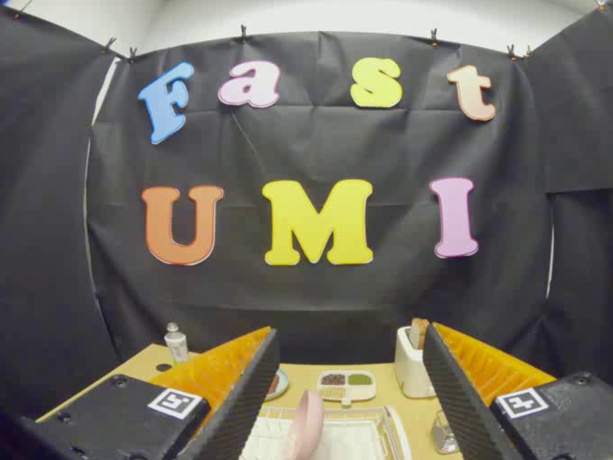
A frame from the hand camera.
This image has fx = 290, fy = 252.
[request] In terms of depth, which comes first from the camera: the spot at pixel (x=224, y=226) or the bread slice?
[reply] The bread slice.
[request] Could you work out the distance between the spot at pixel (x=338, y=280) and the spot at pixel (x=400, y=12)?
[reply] About 133.0cm.
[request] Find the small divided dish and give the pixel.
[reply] (x=346, y=385)
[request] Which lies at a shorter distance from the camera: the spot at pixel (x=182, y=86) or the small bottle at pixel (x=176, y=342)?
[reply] The small bottle at pixel (x=176, y=342).
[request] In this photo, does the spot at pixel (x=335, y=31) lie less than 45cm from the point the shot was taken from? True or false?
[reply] False.
